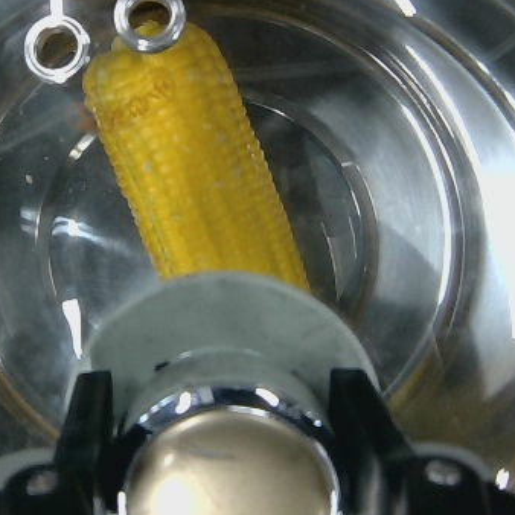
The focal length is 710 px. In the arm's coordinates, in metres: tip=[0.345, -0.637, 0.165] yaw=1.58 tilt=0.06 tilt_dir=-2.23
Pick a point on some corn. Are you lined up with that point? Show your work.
Corn: pixel (172, 124)
Where the gripper would land: (219, 409)
Offset right in the picture ~ -0.012 m
Offset up in the picture ~ 0.063 m
Picture right, in the arm's axes = (cos(yaw), sin(yaw)) = (cos(1.58), sin(1.58)) = (-0.009, 1.000)
Picture up, in the arm's axes = (-sin(yaw), cos(yaw)) = (-1.000, -0.009)
Move = offset right * picture right + offset up * picture up = -0.012 * (-0.009, 1.000) + 0.063 * (-1.000, -0.009) = (-0.063, -0.013) m
Target = tip + move = (0.345, -0.637) + (-0.063, -0.013) = (0.282, -0.650) m
Distance to move = sqrt((-0.063)**2 + (-0.013)**2) = 0.064 m
Lined up (within 0.02 m)? 0.064 >= 0.02, so no
